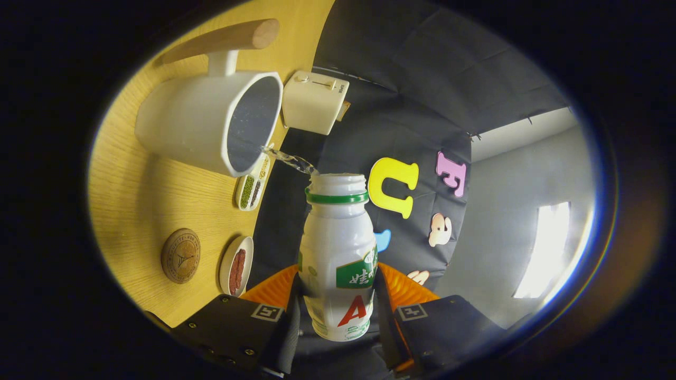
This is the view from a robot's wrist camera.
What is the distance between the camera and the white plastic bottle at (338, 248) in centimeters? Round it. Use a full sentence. From the lens, the white plastic bottle at (338, 248) is about 10 cm away.
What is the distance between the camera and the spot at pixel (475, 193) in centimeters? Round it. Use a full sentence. From the lens, the spot at pixel (475, 193) is about 192 cm away.
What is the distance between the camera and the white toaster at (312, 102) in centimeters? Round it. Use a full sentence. From the lens, the white toaster at (312, 102) is about 37 cm away.
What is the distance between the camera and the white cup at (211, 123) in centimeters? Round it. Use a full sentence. From the lens, the white cup at (211, 123) is about 5 cm away.
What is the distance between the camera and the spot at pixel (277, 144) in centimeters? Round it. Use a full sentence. From the lens, the spot at pixel (277, 144) is about 53 cm away.
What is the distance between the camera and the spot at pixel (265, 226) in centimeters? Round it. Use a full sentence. From the lens, the spot at pixel (265, 226) is about 69 cm away.
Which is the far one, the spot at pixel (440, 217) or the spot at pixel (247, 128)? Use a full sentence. When the spot at pixel (440, 217) and the spot at pixel (247, 128) are compared by camera distance, the farther is the spot at pixel (440, 217).
